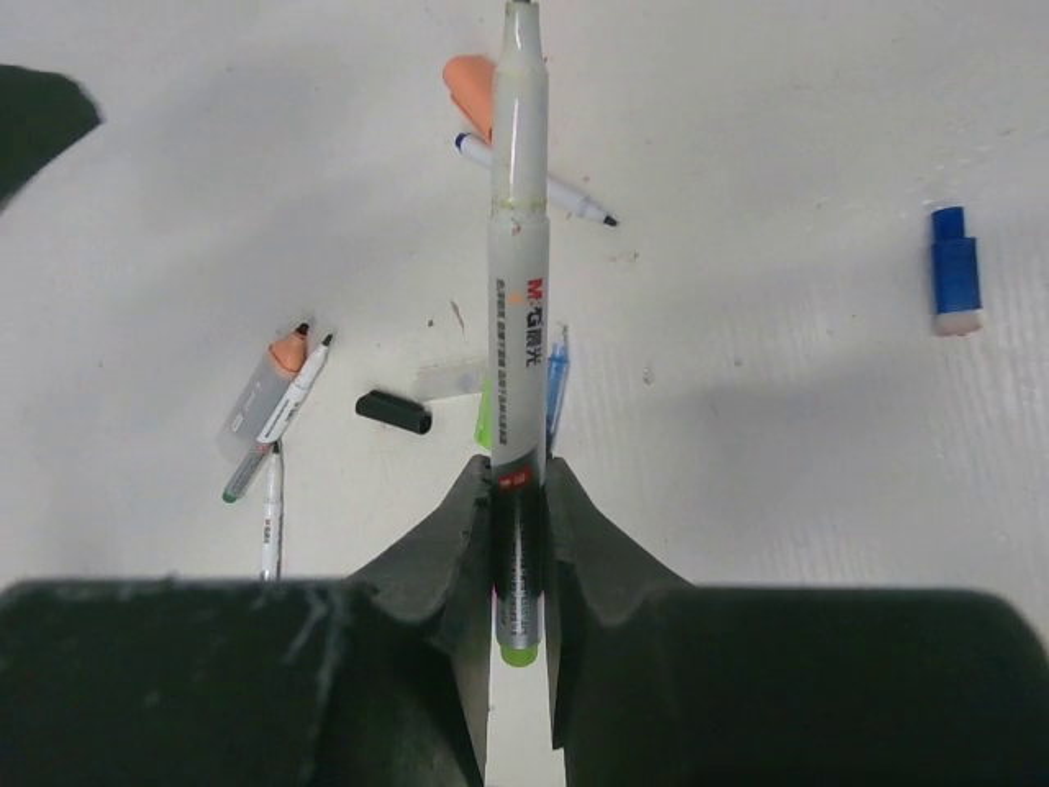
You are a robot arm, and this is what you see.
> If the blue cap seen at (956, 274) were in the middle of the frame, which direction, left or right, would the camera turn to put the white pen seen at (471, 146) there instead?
left
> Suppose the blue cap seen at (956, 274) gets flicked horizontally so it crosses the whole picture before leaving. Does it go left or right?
left
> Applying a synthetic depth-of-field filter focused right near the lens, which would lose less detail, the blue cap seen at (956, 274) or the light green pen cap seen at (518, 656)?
the light green pen cap
